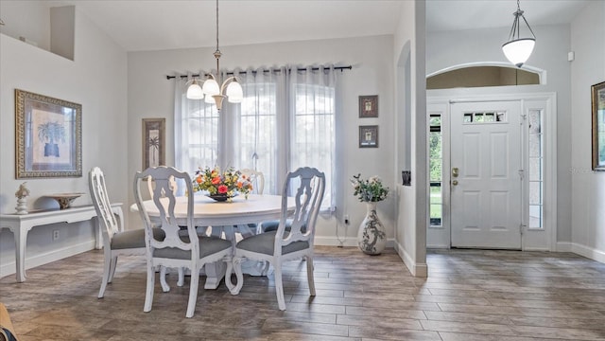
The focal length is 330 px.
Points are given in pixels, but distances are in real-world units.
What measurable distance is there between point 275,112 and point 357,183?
1470 mm

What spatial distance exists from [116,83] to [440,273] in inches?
192

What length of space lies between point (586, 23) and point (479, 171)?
6.61ft

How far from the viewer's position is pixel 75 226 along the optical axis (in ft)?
13.4

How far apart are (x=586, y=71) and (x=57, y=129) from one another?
6.16 meters

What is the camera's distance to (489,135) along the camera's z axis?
13.9 ft

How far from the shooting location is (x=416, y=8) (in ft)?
10.2

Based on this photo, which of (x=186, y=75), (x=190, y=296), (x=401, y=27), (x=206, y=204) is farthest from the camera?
(x=186, y=75)

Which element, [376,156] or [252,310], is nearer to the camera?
[252,310]

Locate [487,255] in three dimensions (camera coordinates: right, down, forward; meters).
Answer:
(2.20, 1.01, 3.92)

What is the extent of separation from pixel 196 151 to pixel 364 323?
342cm

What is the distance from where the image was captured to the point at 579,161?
12.9 feet

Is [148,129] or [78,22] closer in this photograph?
[78,22]

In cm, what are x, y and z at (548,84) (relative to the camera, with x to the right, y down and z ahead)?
(306, -106, 409)

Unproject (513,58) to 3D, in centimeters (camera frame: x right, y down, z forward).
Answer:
(206, -109, 321)

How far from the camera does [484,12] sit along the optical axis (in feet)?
12.6

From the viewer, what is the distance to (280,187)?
175 inches

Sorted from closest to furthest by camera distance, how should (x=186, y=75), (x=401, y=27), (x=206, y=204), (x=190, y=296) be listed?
(x=190, y=296), (x=206, y=204), (x=401, y=27), (x=186, y=75)

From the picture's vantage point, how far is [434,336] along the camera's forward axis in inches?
79.1

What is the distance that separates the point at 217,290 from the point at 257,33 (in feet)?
10.8

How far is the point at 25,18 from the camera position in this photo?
3.77m

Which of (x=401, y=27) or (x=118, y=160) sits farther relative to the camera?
(x=118, y=160)

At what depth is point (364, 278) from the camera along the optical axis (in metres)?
3.09
